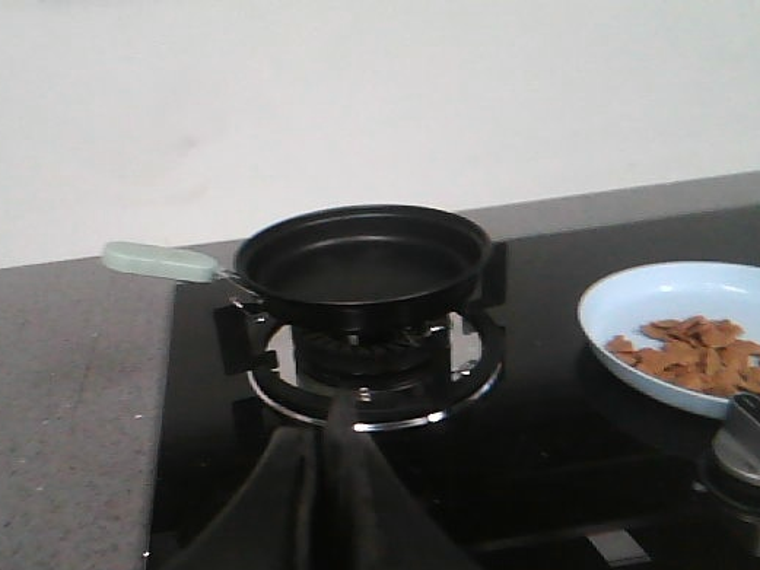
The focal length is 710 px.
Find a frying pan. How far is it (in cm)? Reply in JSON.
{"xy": [378, 268], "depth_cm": 50.4}
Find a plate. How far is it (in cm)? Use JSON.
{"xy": [754, 298], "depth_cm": 51.6}
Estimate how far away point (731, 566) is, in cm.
32.6
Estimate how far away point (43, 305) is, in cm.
63.6
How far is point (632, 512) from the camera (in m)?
0.360
